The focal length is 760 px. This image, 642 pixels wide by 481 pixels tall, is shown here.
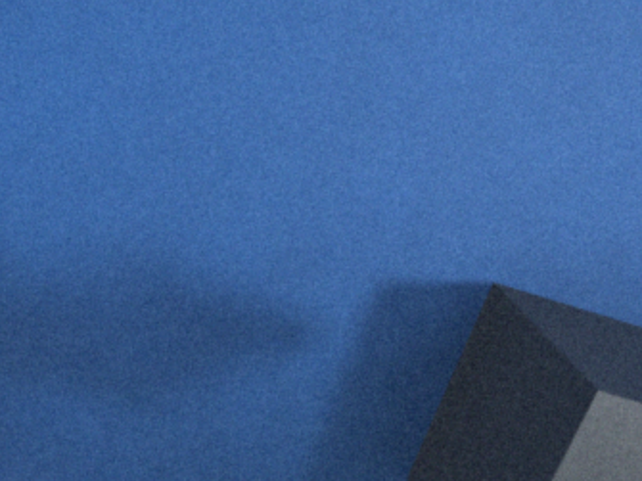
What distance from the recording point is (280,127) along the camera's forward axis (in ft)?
0.607

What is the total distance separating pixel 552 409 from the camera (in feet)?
0.508

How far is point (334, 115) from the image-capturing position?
0.186m

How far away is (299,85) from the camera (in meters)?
0.183

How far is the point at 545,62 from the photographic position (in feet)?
0.615

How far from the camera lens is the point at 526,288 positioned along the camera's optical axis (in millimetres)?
202

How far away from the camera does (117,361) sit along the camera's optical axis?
0.197 m

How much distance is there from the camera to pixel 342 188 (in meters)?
0.191

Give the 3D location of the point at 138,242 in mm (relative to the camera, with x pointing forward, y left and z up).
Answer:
(189, 46, 0)

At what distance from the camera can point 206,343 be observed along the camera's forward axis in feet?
0.650

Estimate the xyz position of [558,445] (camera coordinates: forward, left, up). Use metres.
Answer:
(0.149, -0.045, -0.039)

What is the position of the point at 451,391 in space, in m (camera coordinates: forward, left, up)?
(0.204, -0.034, -0.040)

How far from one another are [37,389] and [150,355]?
0.107ft
